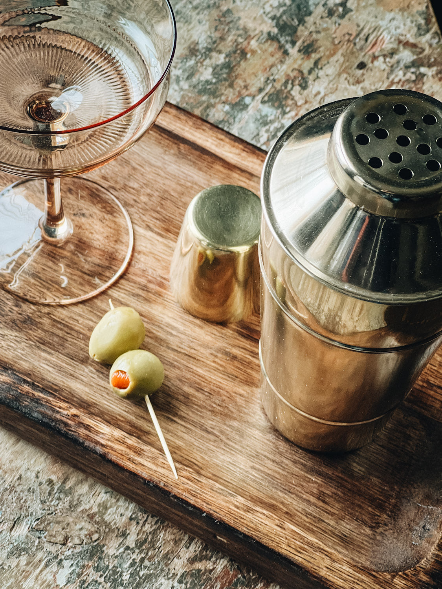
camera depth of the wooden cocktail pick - 15.5 inches.
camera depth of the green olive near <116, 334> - 15.7 inches.
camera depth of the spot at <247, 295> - 16.5 inches.
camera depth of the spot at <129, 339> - 15.8 inches.
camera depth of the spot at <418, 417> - 16.1 inches.
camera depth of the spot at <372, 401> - 14.4 inches.
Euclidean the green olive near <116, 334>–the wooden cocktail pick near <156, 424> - 1.6 inches.
